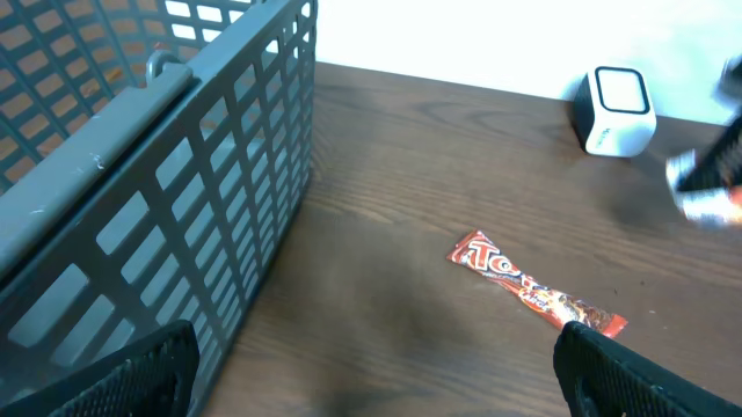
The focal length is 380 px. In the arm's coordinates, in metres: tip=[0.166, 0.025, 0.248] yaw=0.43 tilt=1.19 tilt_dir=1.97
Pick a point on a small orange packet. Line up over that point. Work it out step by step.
Small orange packet: at (475, 254)
Going straight down, the gripper lands: below the picture
Error right in the picture: about 0.132 m
Error up in the picture: about 0.206 m
Picture right, in the arm's axes = (cos(yaw), sin(yaw)) = (cos(0.43), sin(0.43)) = (0.909, 0.417)
Picture up, in the arm's axes = (-sin(yaw), cos(yaw)) = (-0.417, 0.909)
Move = error right * picture right + error up * picture up = 0.132 * (0.909, 0.417) + 0.206 * (-0.417, 0.909) = (0.034, 0.242) m
Goal = tip + move = (0.166, 0.025) + (0.034, 0.242) = (0.200, 0.267) m
Distance to move = sqrt(0.034^2 + 0.242^2) = 0.244 m
Lined up before moving (within 0.02 m)? 0.244 >= 0.02, so no
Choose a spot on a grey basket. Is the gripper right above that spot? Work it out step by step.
Grey basket: at (145, 218)
Going straight down, the gripper lands: below the picture
Error right in the picture: about -0.092 m
Error up in the picture: about 0.062 m
Picture right, in the arm's axes = (cos(yaw), sin(yaw)) = (cos(0.43), sin(0.43)) = (0.909, 0.417)
Picture up, in the arm's axes = (-sin(yaw), cos(yaw)) = (-0.417, 0.909)
Move = error right * picture right + error up * picture up = -0.092 * (0.909, 0.417) + 0.062 * (-0.417, 0.909) = (-0.109, 0.018) m
Goal = tip + move = (0.166, 0.025) + (-0.109, 0.018) = (0.057, 0.043) m
Distance to move = sqrt((-0.109)^2 + 0.018^2) = 0.110 m
Lined up (within 0.02 m)? 0.110 >= 0.02, so no
